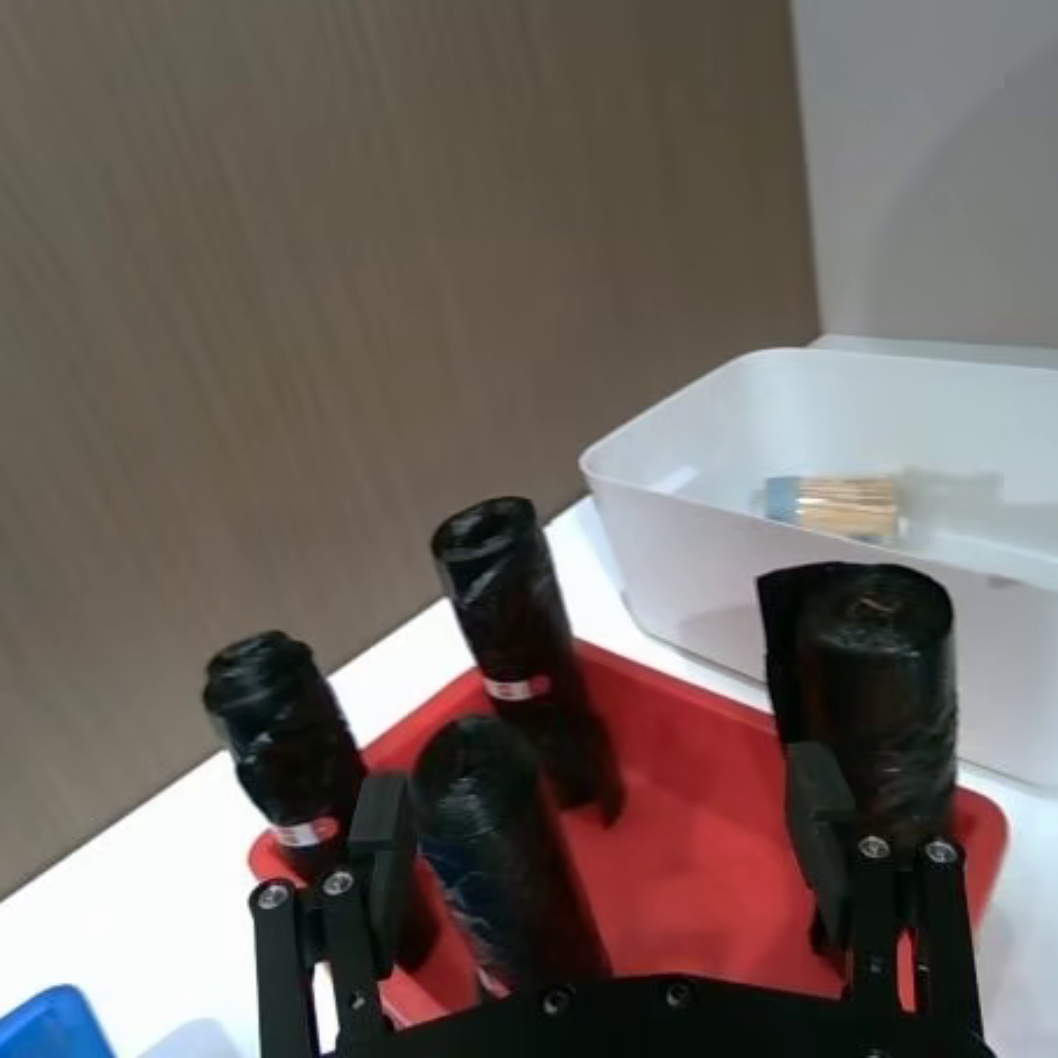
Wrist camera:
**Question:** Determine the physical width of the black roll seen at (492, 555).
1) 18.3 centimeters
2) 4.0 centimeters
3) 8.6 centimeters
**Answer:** 2)

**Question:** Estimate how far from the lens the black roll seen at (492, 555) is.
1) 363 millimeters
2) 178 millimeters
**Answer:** 1)

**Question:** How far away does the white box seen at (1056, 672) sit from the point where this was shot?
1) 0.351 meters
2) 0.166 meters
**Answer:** 1)

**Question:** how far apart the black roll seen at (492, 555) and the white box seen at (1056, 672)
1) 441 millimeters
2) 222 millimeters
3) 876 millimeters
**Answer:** 2)

